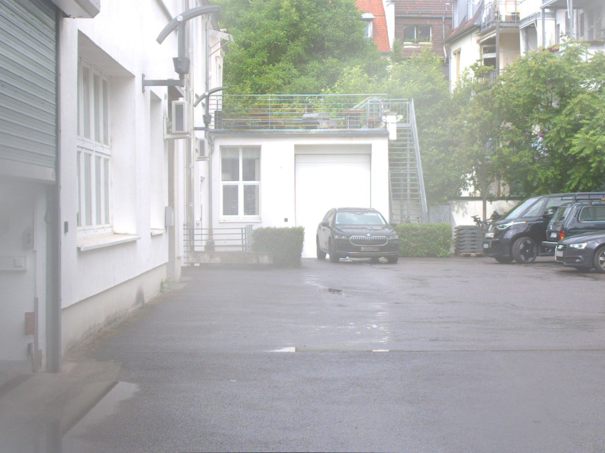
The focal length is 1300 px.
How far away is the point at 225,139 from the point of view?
134 feet

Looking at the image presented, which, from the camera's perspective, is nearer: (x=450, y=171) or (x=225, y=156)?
(x=225, y=156)

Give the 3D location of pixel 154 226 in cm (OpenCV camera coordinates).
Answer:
(-209, 0, 1832)

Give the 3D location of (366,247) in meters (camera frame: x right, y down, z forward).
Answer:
(1.68, 0.55, 33.93)

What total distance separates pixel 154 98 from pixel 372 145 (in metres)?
23.6

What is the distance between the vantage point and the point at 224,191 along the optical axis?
40.9 metres

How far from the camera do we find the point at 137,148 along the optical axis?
1732 cm

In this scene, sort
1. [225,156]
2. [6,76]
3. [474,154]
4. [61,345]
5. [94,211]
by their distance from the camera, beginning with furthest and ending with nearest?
1. [474,154]
2. [225,156]
3. [94,211]
4. [61,345]
5. [6,76]

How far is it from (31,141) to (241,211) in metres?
31.3

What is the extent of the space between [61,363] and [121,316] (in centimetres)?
369

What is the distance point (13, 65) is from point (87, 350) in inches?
158

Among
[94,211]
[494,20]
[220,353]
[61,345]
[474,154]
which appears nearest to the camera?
[61,345]

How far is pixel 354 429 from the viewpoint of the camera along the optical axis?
8.92m

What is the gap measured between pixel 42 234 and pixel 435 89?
4163 cm

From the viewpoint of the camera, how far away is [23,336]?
11422 mm

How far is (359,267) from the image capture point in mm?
30623

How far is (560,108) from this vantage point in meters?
47.6

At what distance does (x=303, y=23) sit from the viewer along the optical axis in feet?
233

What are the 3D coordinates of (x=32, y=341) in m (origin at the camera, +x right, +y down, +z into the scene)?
(-2.38, 1.01, 11.41)

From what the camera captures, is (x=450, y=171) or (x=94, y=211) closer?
(x=94, y=211)

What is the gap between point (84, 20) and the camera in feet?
40.3

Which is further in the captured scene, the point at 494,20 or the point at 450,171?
the point at 494,20

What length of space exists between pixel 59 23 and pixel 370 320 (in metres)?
6.91
